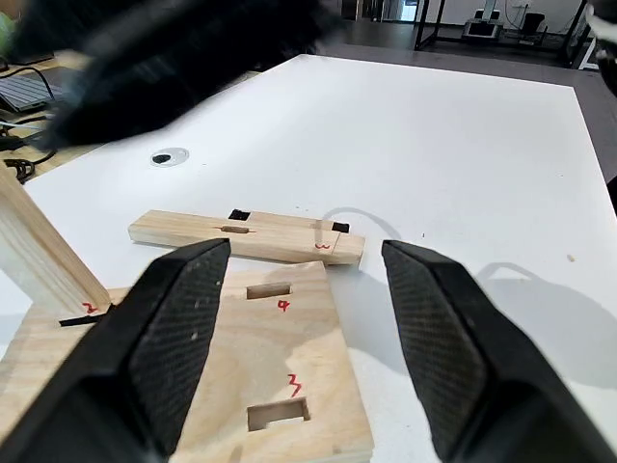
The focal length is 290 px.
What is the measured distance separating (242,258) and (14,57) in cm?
22.2

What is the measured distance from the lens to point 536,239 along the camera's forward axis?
314 millimetres

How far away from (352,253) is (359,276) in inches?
0.95

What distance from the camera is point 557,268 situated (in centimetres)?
28.6

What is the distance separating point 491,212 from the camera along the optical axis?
346 mm

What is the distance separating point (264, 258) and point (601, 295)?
0.312 metres

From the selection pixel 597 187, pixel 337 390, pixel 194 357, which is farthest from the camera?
pixel 597 187

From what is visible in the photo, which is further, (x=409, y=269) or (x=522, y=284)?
(x=522, y=284)

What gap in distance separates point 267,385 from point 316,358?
34mm

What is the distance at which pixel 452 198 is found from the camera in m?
0.368

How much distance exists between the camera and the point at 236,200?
1.220 ft

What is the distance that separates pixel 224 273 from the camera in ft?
0.318

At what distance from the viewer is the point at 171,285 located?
6.4 cm

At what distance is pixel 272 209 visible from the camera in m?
0.357

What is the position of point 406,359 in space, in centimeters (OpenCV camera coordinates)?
(2.9, 3.4, 8.3)

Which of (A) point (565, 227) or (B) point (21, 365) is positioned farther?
(A) point (565, 227)

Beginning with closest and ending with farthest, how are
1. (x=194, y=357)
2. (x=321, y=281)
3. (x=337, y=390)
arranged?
(x=194, y=357)
(x=337, y=390)
(x=321, y=281)

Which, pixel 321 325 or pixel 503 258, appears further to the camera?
pixel 503 258

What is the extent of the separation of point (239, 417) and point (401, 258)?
0.139 m

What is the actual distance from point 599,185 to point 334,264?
1.259 feet

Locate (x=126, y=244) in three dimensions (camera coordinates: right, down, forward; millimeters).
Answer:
(-192, 6, 315)

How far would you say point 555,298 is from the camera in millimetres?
262

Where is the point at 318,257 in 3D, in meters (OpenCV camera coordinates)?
(0.012, 0.017, 0.277)
